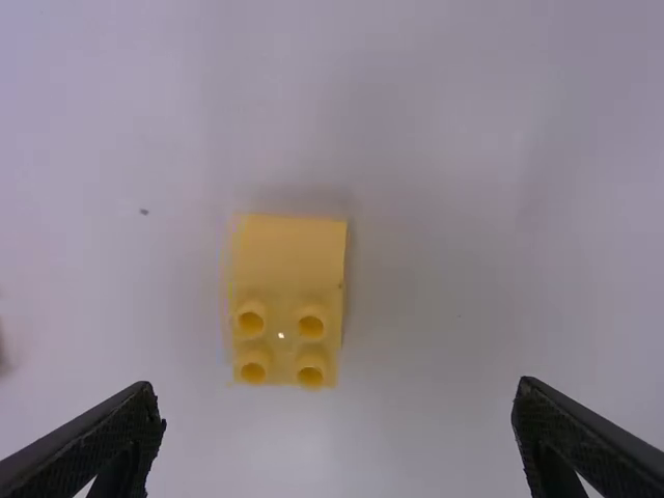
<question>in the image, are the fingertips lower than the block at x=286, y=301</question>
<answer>yes</answer>
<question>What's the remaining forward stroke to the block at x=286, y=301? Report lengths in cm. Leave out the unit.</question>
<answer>2.2</answer>
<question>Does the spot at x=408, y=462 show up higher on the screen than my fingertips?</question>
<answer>no</answer>
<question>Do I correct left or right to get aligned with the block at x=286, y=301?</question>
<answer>left</answer>
